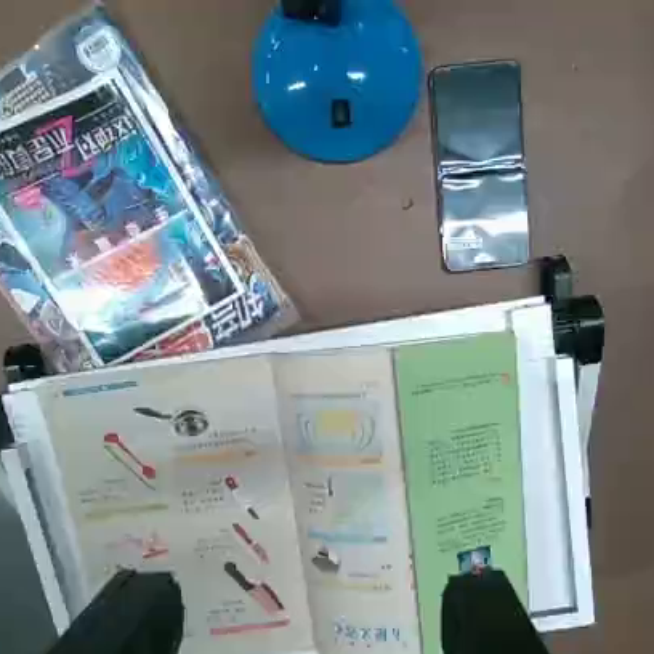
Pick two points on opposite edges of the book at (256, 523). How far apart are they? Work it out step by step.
Actual size ≈ 33.8 cm
Endpoints: (69, 541), (522, 499)
Size in pixels = sqrt((522 - 69)^2 + (541 - 499)^2) = 455 px
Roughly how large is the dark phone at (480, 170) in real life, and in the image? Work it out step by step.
Actual size ≈ 16.8 cm
Endpoints: (473, 62), (487, 269)
Size in pixels = sqrt((487 - 473)^2 + (269 - 62)^2) = 207 px
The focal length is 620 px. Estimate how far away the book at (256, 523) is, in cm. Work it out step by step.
Depth = focal length * actual size / size in pixels = 620 * 33.8 / 455 = 46.1 cm
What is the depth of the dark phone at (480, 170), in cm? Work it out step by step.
Depth = focal length * actual size / size in pixels = 620 * 16.8 / 207 = 50.3 cm
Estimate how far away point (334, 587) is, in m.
0.446
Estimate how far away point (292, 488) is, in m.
0.452
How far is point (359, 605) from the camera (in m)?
0.441
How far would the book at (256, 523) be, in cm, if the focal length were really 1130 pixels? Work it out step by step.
Depth = focal length * actual size / size in pixels = 1130 * 33.8 / 455 = 83.9 cm
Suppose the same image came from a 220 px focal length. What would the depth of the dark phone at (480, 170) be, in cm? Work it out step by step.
Depth = focal length * actual size / size in pixels = 220 * 16.8 / 207 = 17.9 cm
